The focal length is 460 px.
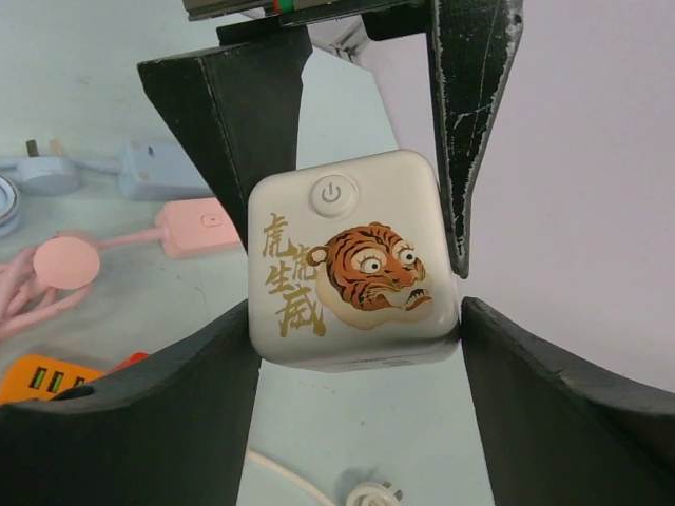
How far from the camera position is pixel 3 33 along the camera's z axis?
0.374m

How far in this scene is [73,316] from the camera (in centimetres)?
32.8

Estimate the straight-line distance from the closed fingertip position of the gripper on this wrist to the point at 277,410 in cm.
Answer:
29.1

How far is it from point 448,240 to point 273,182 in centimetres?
5.4

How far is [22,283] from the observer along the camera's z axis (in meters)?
0.285

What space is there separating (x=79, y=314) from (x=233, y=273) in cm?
13.5

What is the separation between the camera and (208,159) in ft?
0.458

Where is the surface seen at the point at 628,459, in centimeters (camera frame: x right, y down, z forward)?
(3.4, 2.4, 5.1)

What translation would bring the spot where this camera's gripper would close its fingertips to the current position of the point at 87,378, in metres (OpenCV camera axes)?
(-0.164, 0.061, 0.142)

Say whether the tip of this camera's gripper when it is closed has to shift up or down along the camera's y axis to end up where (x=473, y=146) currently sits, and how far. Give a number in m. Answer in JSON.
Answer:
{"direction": "up", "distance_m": 0.047}

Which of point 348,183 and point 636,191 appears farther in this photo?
point 636,191

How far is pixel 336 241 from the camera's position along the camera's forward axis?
0.121m

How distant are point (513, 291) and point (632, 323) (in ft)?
0.481

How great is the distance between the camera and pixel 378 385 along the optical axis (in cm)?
50.1

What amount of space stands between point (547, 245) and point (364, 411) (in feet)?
1.044

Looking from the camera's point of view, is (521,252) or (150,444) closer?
(150,444)

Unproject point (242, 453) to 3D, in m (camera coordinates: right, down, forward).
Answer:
(-0.023, 0.049, 0.112)

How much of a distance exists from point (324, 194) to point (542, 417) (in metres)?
0.077

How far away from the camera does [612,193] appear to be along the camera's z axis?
52.1 centimetres

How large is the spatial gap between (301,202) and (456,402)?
530 millimetres

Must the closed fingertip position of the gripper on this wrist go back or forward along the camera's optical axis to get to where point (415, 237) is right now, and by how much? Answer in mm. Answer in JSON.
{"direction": "back", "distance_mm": 32}

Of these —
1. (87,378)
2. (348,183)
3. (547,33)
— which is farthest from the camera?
(547,33)

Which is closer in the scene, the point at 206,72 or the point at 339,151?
the point at 206,72

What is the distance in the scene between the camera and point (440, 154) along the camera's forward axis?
124 mm

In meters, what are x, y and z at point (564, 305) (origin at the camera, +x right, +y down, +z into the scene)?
(0.289, 0.066, 0.559)

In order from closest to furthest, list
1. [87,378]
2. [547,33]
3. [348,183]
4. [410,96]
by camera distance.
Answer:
[348,183] < [87,378] < [547,33] < [410,96]

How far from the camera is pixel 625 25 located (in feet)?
1.669
